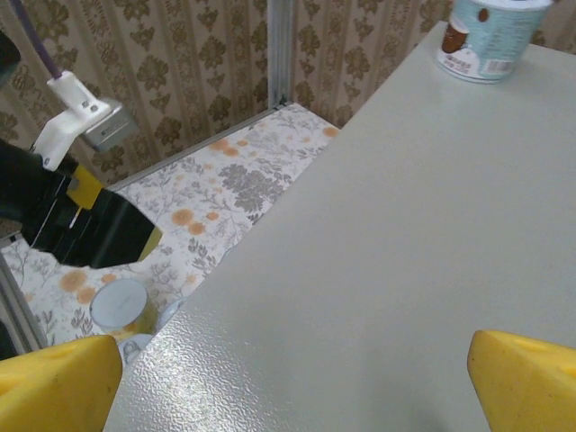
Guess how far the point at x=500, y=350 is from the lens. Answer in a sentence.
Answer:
The estimated depth of the point at x=500, y=350 from the camera is 8.1 cm.
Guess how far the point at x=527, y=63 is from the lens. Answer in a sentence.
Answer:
The estimated depth of the point at x=527, y=63 from the camera is 34.9 cm.
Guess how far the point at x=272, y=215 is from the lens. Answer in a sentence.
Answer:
The estimated depth of the point at x=272, y=215 from the camera is 20.9 cm.
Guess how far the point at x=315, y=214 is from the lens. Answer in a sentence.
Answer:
The estimated depth of the point at x=315, y=214 from the camera is 21.1 cm.
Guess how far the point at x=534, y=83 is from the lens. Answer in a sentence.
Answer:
The estimated depth of the point at x=534, y=83 from the camera is 32.4 cm.
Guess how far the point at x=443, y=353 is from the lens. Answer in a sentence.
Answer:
The estimated depth of the point at x=443, y=353 from the camera is 15.9 cm.
